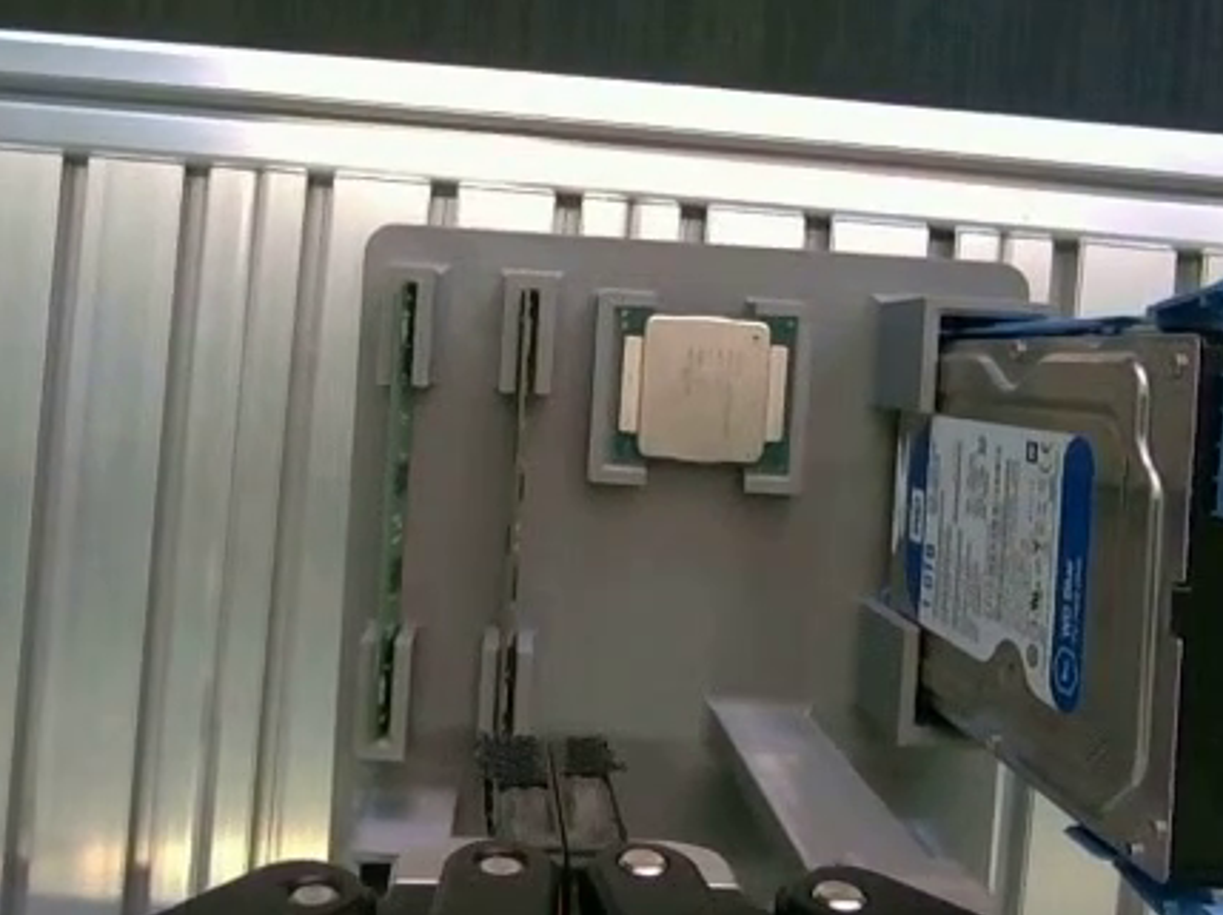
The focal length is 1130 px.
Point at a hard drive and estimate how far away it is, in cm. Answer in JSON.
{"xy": [1022, 568], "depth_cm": 26.0}
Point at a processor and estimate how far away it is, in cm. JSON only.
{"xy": [699, 391], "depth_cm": 33.7}
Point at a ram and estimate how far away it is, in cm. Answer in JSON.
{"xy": [517, 508], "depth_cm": 34.7}
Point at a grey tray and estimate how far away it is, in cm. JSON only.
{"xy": [722, 608], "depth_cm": 35.0}
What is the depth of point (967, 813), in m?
0.350
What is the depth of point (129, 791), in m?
0.359
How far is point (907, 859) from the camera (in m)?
0.234
